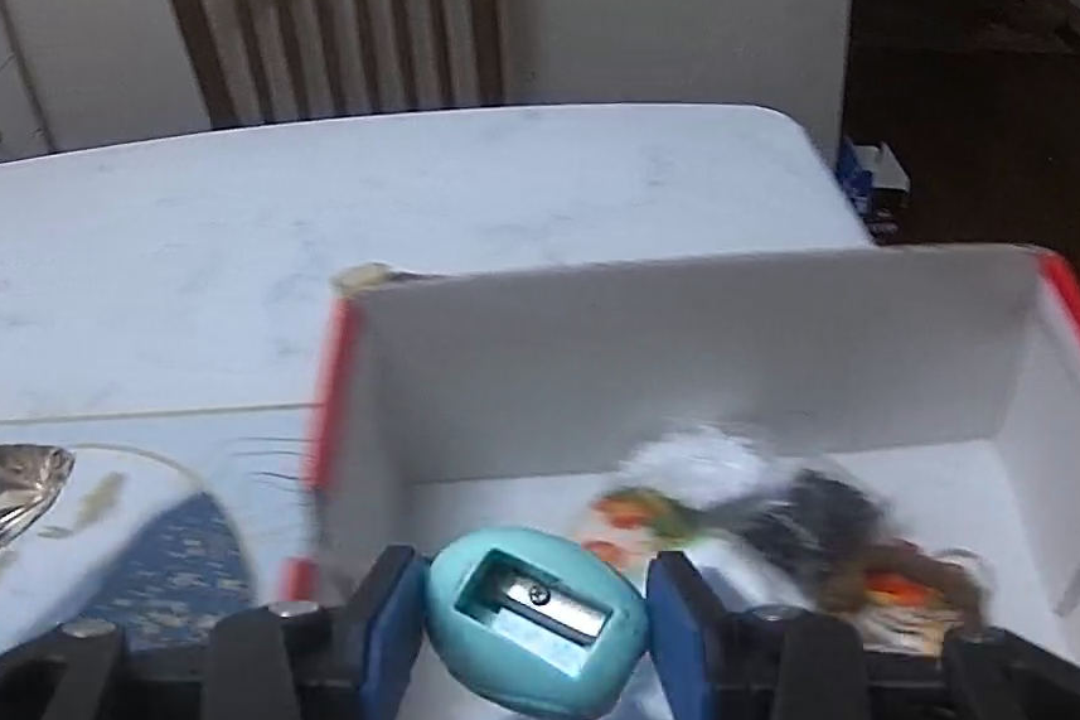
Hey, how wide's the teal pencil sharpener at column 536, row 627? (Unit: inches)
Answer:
About 1.3 in across.
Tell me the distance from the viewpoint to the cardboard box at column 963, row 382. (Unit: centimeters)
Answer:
Approximately 37.8 cm.
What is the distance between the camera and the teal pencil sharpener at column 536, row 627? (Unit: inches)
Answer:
5.1 in, roughly.
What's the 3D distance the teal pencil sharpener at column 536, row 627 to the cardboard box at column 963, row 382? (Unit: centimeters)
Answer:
About 30.9 cm, straight-line.
